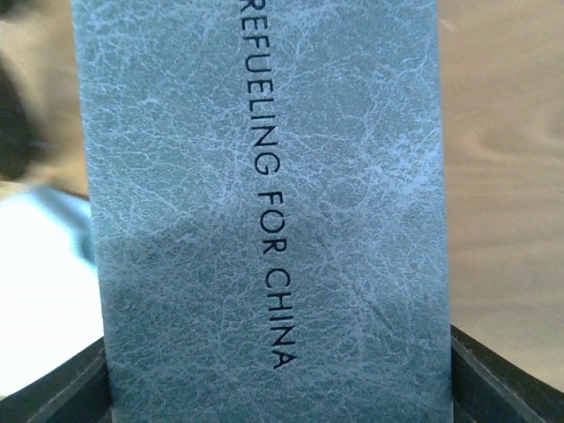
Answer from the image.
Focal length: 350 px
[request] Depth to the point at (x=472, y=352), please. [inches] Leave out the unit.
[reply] 2.7
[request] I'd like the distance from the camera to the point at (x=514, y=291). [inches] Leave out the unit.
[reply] 5.1
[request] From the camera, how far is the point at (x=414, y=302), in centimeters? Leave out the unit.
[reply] 6.6
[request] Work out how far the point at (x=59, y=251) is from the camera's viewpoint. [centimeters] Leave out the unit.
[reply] 16.2
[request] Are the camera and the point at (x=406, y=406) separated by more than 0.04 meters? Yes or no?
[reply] yes
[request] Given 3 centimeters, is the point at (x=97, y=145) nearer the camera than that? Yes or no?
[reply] no
